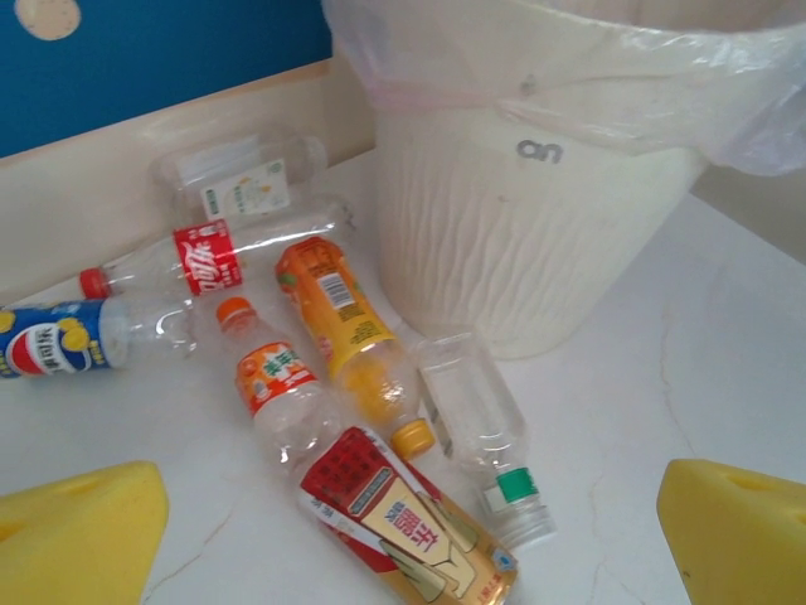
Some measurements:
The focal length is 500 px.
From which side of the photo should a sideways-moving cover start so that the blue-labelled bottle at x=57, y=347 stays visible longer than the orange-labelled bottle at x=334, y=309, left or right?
right
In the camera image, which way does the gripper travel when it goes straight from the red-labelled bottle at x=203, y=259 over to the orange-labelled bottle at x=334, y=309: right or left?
right
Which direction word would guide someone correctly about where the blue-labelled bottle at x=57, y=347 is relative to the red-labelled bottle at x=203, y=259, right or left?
left
